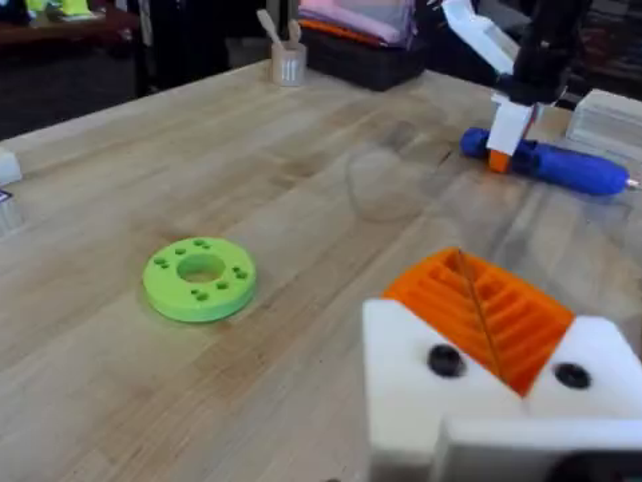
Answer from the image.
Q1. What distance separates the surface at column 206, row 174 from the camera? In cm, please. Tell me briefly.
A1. Roughly 55.7 centimeters from the viewpoint.

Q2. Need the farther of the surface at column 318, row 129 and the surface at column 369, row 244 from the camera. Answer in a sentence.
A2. The surface at column 318, row 129 is further.

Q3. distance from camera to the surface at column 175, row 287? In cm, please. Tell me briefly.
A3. Roughly 37.7 centimeters from the viewpoint.

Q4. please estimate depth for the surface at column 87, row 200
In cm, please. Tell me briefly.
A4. About 49.5 centimeters.

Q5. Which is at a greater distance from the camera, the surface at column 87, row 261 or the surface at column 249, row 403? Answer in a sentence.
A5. I think the surface at column 87, row 261.

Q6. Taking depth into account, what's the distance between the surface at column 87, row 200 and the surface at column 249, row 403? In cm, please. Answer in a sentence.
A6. They're about 29.3 centimeters apart.

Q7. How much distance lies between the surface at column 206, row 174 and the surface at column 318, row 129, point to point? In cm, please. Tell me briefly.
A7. Approximately 19.8 centimeters.

